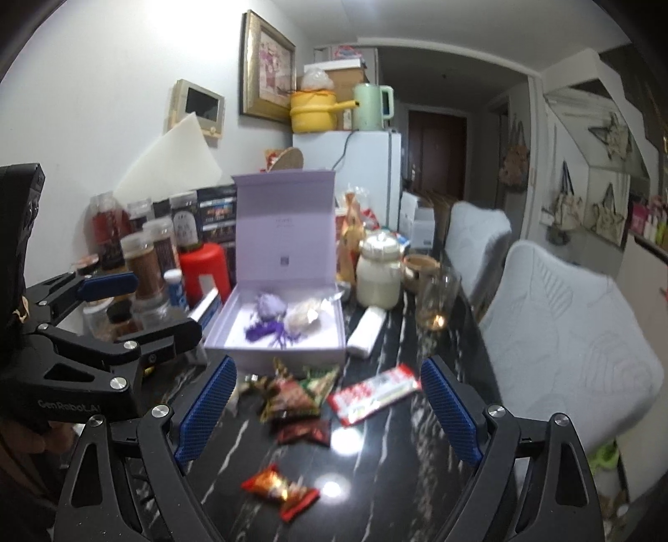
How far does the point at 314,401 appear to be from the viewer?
32.8 cm

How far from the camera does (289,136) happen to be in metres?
1.20

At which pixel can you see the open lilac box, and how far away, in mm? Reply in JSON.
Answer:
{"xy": [288, 337], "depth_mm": 467}

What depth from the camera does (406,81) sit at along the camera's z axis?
6.759 ft

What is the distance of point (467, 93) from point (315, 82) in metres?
2.36

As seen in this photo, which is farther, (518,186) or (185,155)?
(518,186)

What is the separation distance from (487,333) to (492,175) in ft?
10.10

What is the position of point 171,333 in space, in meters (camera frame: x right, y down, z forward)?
(-0.082, 0.025, 0.115)

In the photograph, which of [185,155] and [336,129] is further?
[336,129]

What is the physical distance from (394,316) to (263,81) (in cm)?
101.7

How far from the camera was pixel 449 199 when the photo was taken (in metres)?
1.33

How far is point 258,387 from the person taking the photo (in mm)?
309

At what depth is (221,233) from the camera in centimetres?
53.8

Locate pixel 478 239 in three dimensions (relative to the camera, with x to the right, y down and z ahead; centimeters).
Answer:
(47.6, -14.3, 71.2)

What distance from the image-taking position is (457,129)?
117.49 inches

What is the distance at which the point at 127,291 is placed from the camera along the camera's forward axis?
0.17 metres

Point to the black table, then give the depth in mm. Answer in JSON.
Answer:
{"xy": [376, 492], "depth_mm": 214}

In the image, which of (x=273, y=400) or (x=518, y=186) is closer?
(x=273, y=400)

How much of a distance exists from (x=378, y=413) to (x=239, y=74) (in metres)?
1.12
